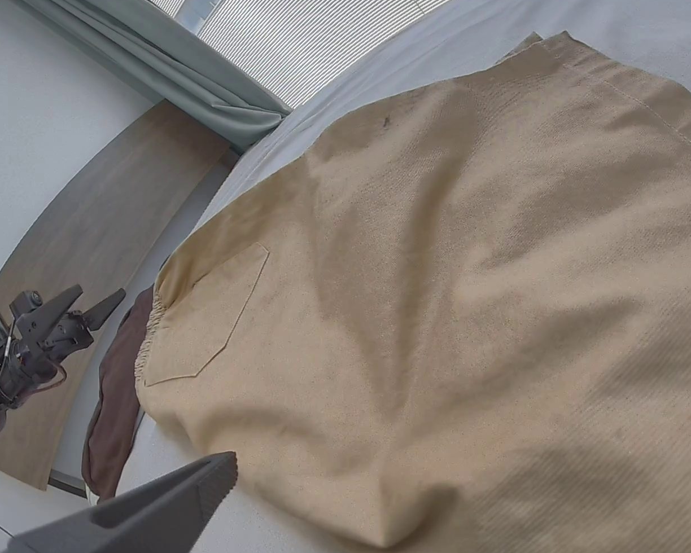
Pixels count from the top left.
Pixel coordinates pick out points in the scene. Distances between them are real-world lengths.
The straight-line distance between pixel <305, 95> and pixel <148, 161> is 68.9 centimetres.
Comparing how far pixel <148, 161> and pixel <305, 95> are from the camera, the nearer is pixel <148, 161>.
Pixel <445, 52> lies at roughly 29.5 centimetres from the camera.
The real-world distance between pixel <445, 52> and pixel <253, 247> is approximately 31.5 centimetres.
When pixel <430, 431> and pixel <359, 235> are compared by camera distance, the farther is pixel <359, 235>.
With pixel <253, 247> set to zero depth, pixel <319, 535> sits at -16.1 centimetres.
